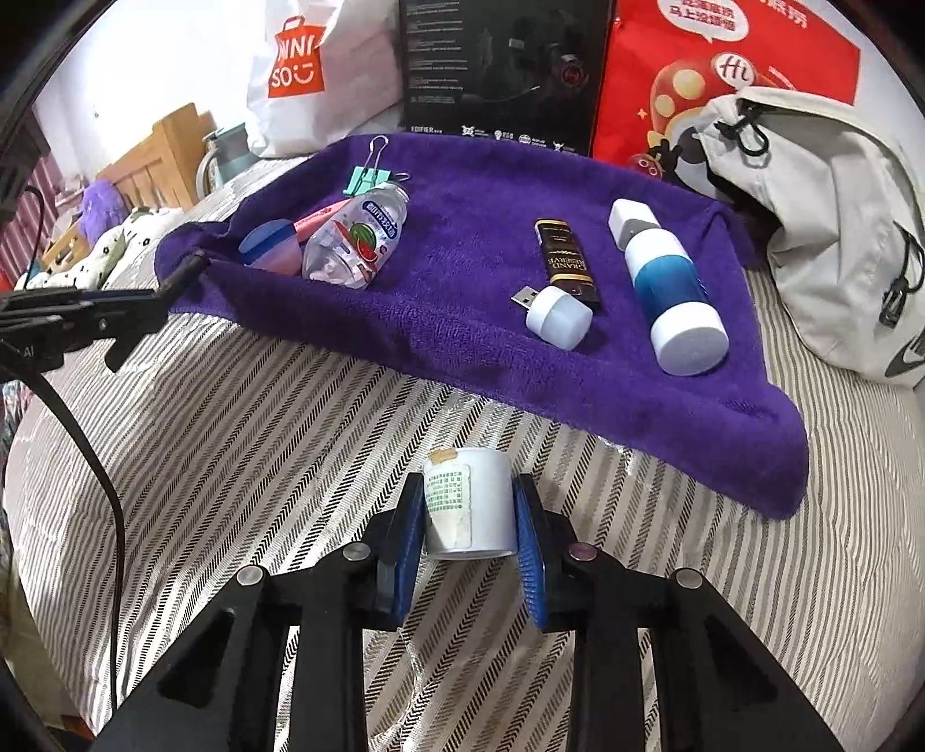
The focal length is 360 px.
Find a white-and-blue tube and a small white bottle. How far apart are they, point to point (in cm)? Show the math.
White-and-blue tube: at (671, 290), depth ≈ 13.5 cm
Small white bottle: at (470, 504), depth ≈ 9.8 cm
Difference in the image plane ≈ 11.8 cm
Depth difference = 13.5 - 9.8 = 3.7 cm
Distance = √(difference in the image plane² + depth difference²) = √(11.8² + 3.7²) = 12.4 cm
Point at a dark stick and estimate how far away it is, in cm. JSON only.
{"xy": [567, 261], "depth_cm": 17.6}
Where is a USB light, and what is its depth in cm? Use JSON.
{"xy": [558, 316], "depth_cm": 14.2}
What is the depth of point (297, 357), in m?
0.162
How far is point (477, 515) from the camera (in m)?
0.096
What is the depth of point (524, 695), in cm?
8.6
